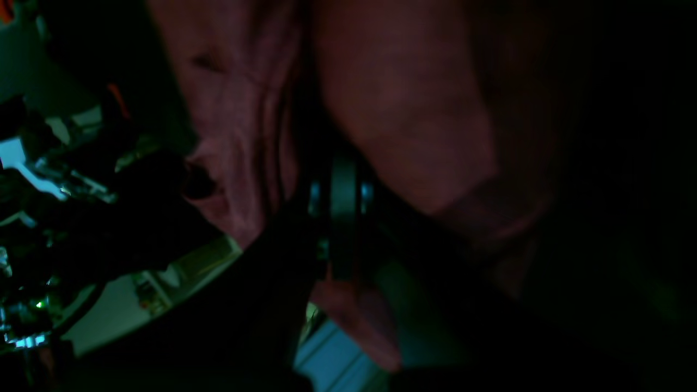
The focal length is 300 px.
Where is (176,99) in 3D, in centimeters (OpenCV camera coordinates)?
(-15.6, -8.7, 26.8)

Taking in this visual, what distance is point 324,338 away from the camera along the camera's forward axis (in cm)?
25.4

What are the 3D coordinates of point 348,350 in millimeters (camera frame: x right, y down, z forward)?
(-1, 125, 241)

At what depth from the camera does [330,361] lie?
23.6cm

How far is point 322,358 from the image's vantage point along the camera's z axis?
24.0cm

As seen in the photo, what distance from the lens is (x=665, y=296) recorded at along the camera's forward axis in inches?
3.28

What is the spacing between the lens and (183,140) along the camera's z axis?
1.017 ft

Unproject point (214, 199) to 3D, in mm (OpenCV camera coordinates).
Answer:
(-80, 2, 176)

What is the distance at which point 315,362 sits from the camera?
0.781 feet

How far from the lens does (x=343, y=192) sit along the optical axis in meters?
0.090

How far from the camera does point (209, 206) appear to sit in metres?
0.179

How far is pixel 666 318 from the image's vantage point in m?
0.086
